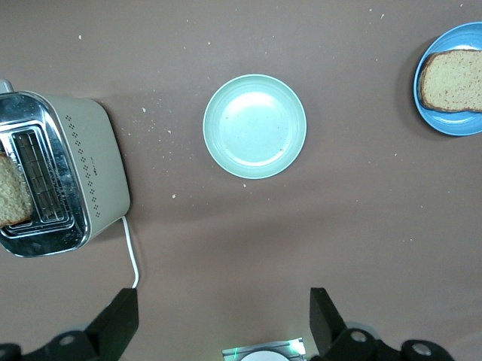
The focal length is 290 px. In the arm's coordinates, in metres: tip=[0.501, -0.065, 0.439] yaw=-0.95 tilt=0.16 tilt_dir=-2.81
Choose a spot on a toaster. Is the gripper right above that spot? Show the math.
Toaster: pixel (59, 139)
Going straight down, the gripper lands at: (248, 161)
Gap right in the picture ≈ -0.267 m
Gap up in the picture ≈ 0.065 m
Picture right, in the arm's axes = (cos(yaw), sin(yaw)) = (cos(-0.95), sin(-0.95)) = (0.582, -0.813)
Picture up, in the arm's axes = (-sin(yaw), cos(yaw)) = (0.813, 0.582)
Move = gap right · picture right + gap up · picture up = -0.267 · (0.582, -0.813) + 0.065 · (0.813, 0.582) = (-0.103, 0.255) m
Goal = tip + move = (0.501, -0.065) + (-0.103, 0.255) = (0.398, 0.190) m
Distance to move = √((-0.103)² + 0.255²) = 0.275 m
Lined up (within 0.02 m)? 0.275 ≥ 0.02, so no
